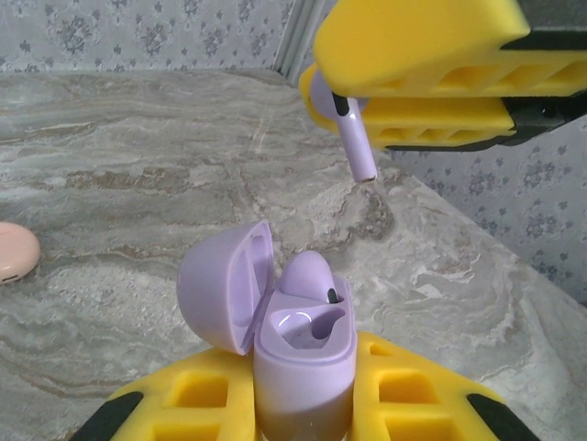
Tell me the distance between the seated earbud at pixel column 307, row 274 and the pink disc at pixel column 14, row 253. Answer: 10.3 inches
Tell me the distance between the spot at pixel column 118, row 97 and the charging case at pixel column 303, row 363. Answer: 19.5 inches
Tell me the distance between the carried earbud at pixel column 355, row 142 and the spot at pixel column 178, row 171. Answer: 13.8 inches
Tell me the distance between the spot at pixel column 480, row 265 and the spot at pixel column 212, row 41. Answer: 22.5 inches
Tell me the distance between the spot at pixel column 571, row 326 and the spot at pixel column 559, row 135. Answer: 10.7 inches
